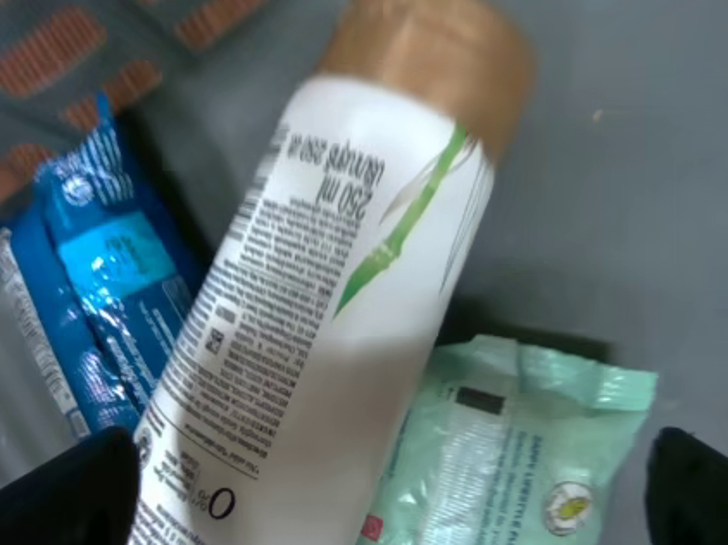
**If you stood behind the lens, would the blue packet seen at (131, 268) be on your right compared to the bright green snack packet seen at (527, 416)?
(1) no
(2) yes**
1

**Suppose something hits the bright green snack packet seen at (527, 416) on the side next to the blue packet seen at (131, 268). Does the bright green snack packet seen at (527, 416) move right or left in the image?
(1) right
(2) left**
1

